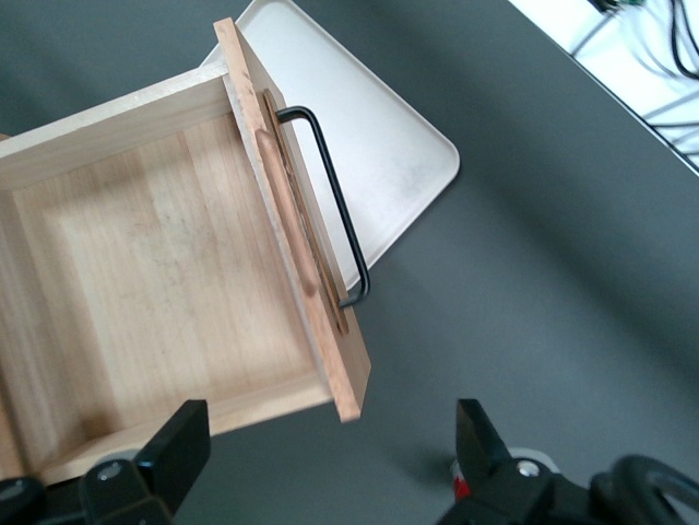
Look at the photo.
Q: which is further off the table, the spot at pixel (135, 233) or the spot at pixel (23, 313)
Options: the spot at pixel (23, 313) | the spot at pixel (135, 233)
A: the spot at pixel (23, 313)
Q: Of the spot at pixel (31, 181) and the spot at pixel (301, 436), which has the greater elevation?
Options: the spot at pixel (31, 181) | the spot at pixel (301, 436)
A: the spot at pixel (31, 181)
